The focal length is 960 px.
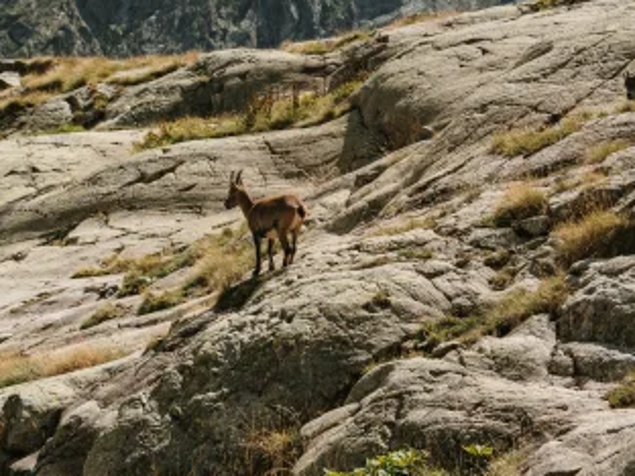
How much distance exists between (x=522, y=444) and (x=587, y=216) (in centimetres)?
467

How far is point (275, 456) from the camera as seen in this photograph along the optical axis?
1060 cm

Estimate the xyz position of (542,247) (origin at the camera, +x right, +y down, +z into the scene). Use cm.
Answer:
(298, 12, 1255)

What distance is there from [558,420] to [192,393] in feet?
15.7

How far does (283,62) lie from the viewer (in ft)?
101

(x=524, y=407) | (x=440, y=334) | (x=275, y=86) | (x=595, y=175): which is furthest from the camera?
(x=275, y=86)

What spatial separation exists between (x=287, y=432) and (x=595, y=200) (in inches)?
207

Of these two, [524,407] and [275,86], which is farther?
[275,86]

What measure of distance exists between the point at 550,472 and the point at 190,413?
16.9 feet

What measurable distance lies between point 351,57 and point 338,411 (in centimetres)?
1989

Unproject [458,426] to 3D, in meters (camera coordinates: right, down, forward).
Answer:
(1.36, 1.81, 9.16)

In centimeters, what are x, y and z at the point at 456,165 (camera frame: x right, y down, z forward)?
(258, -134, 1765)

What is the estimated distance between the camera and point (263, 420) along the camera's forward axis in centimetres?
1110

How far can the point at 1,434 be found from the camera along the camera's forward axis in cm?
1343

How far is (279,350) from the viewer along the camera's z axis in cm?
1160

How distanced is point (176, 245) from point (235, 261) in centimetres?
488

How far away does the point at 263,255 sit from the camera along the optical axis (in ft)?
54.7

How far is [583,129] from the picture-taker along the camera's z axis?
16.1 metres

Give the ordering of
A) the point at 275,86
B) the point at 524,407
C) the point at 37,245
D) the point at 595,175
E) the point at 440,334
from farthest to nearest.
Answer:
the point at 275,86 → the point at 37,245 → the point at 595,175 → the point at 440,334 → the point at 524,407

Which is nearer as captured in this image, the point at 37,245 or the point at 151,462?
the point at 151,462

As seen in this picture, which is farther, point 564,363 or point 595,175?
point 595,175

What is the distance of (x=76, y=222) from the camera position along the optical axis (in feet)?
81.4

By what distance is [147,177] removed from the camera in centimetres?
2535
